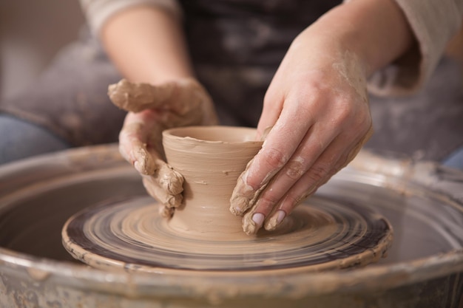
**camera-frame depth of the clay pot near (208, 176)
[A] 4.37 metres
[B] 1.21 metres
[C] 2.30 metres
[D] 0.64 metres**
[D]

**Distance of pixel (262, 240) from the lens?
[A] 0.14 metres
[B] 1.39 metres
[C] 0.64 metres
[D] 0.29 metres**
[C]

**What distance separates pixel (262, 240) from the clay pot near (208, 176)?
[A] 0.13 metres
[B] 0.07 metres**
[B]

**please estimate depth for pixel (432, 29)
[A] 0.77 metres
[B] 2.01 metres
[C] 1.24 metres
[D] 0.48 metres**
[A]

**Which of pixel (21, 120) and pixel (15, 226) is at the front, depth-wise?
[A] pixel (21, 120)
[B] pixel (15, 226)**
[B]

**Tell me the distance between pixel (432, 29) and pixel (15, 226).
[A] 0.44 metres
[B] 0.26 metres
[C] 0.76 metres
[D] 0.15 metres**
[A]

